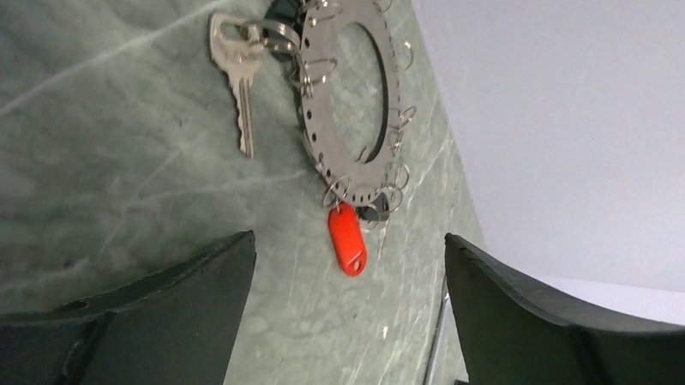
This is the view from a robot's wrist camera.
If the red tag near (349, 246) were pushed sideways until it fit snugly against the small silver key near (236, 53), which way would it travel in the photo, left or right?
Left

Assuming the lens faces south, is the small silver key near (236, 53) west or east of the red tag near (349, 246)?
East

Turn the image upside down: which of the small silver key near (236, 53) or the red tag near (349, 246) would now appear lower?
The small silver key

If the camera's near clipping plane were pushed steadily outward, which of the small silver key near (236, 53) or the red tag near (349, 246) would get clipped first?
The small silver key

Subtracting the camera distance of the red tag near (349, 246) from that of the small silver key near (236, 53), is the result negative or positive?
Negative

